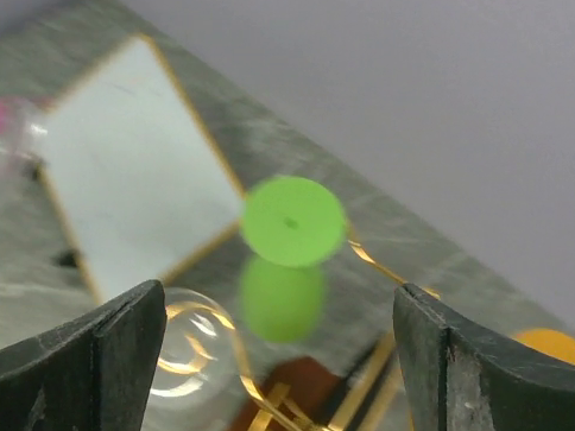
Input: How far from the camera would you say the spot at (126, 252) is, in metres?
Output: 0.532
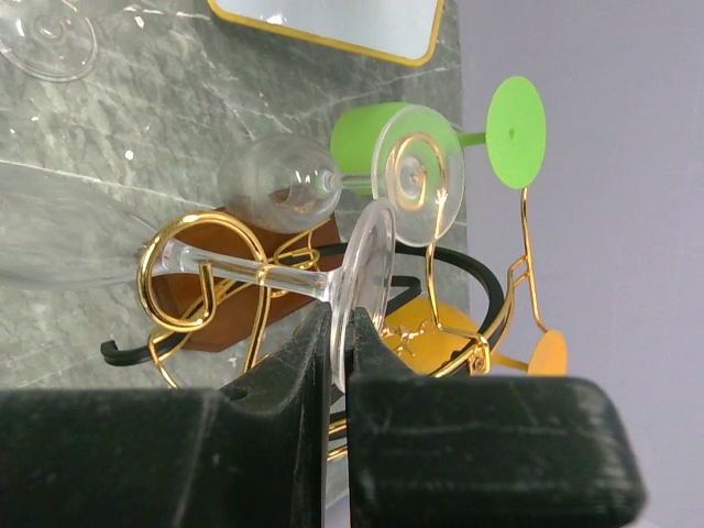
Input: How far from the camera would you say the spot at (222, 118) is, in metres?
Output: 0.421
